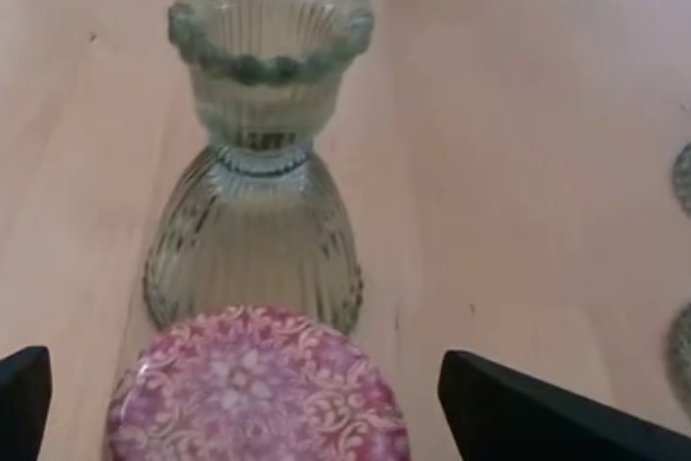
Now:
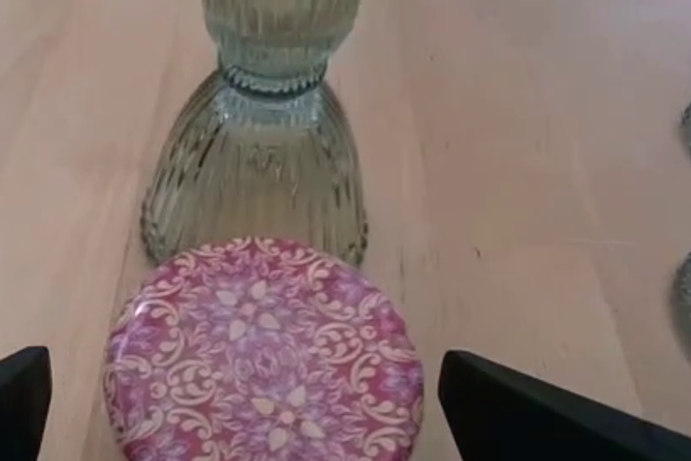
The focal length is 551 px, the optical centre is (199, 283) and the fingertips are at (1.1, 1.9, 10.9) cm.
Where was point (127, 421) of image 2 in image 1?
out of view
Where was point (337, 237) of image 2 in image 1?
[330, 297]
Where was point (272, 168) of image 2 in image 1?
[264, 235]
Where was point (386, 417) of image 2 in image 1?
out of view
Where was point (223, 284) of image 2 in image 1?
[217, 354]
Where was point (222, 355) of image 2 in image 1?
[215, 425]
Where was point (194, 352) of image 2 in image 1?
[189, 422]
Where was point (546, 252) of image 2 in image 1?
[539, 306]
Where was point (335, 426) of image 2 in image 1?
out of view
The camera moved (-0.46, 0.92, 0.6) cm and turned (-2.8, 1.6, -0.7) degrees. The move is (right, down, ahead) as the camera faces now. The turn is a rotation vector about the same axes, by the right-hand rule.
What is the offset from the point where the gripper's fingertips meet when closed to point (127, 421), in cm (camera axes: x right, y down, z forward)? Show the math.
Same point in image 1: out of view, so can't triangulate
Estimated depth ≈ 9.9 cm
Right of the camera = (x - centre x) * depth / focal length = (127 - 199) * 9.9 / 551 = -1.3 cm
Down from the camera = (y - centre y) * depth / focal length = (421 - 283) * 9.9 / 551 = 2.5 cm
Offset = (right, down, depth) - fingertips = (-1.3, 2.5, 9.9) - (1.1, 1.9, 10.9) = (-2.4, 0.6, -1.0) cm
Would the fingertips close on that exact spot? maybe
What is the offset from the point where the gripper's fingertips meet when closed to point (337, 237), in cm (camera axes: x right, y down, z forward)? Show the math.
Same point in image 1: (330, 297)
Lens distortion: small
With the camera's turn undone = (330, 297) rotated by (2.8, -1.6, 0.7) degrees = (314, 272)
Disparity in y = 272 - 237 = 35 px
Pixels from centre = 272 - 283 = -11 px
Depth = (focal length * move down - pixels from centre * move ahead) / disparity = (551 * 0.92 - (-11) * 0.6) / 35 = (506.92 - (-6.6)) / 35 = 513.52 / 35 = 14.7 cm
Right of the camera = (x - centre x) * depth / focal length = (337 - 199) * 14.7 / 551 = 3.7 cm
Down from the camera = (y - centre y) * depth / focal length = (237 - 283) * 14.7 / 551 = -1.2 cm
Offset = (right, down, depth) - fingertips = (3.7, -1.2, 14.7) - (1.1, 1.9, 10.9) = (2.6, -3.1, 3.8) cm
Would the fingertips close on that exact spot? no
